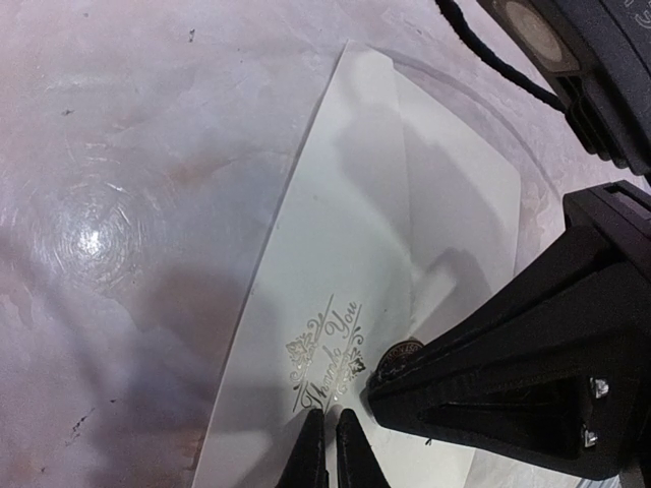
I'm trying to figure out how much farther back the surface at column 365, row 301 is than the surface at column 529, row 370. Any idea in cm? Just the number.

4.2

I'm trying to figure out how much farther back the surface at column 270, row 211 is than the surface at column 486, row 379. Any idea in cm? Just the number.

2.6

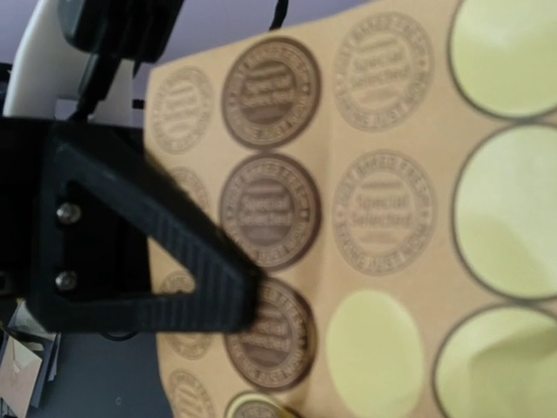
I'm trying to figure out how much farther back the surface at column 189, row 64 is than the surface at column 335, row 213. Any idea in cm? Just the number.

2.4

I'm trying to figure out how much farther back the surface at column 204, row 85 is than the surface at column 437, row 94. Any idea in cm? Just the number.

3.6

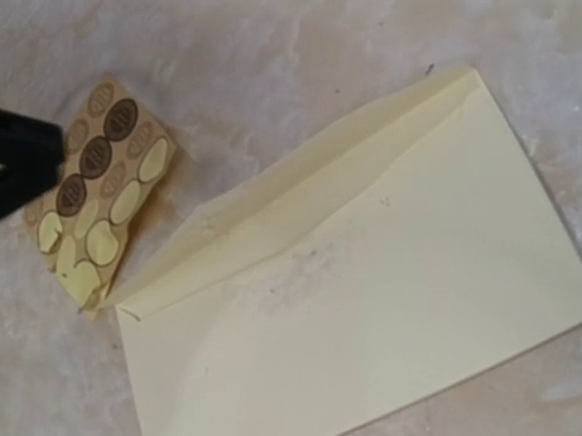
I'm trying to figure out how much farther back the surface at column 282, row 104 is than the surface at column 385, row 266. Any idea in cm? Just the number.

5.4

I'm trying to figure out how much farther back the surface at column 278, row 258 is than the surface at column 513, row 230. Any idea in cm? Just the number.

5.9

